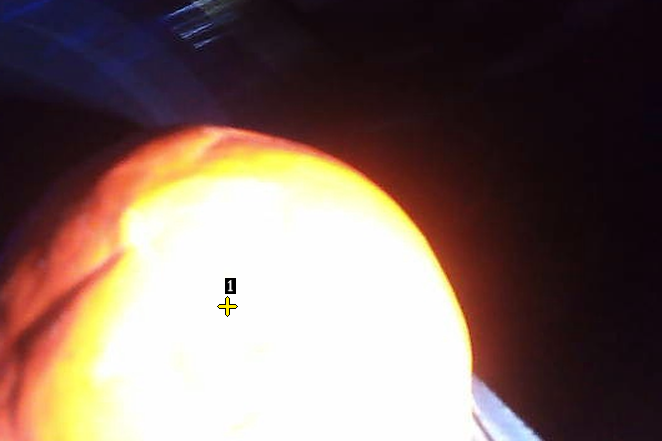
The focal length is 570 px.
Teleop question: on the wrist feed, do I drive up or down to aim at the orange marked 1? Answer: up
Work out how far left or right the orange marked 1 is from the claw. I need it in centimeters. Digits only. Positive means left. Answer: -0.2
